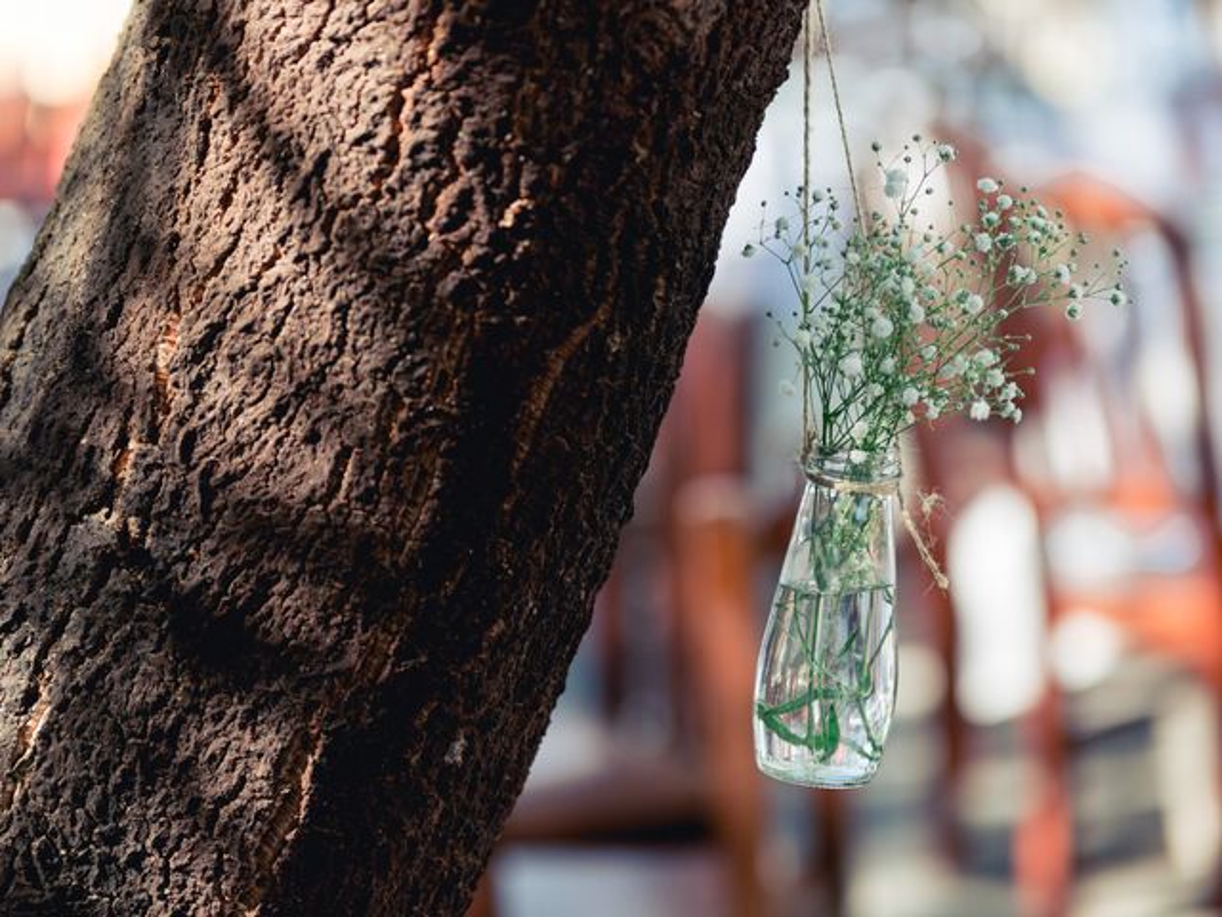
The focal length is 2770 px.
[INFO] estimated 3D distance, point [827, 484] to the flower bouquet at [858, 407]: 0.036 m
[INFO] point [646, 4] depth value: 0.916 m
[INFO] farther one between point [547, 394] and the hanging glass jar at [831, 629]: The hanging glass jar at [831, 629]
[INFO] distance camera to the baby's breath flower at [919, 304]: 1.119 m
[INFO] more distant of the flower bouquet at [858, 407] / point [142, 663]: The flower bouquet at [858, 407]
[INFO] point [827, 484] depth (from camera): 1.151 m
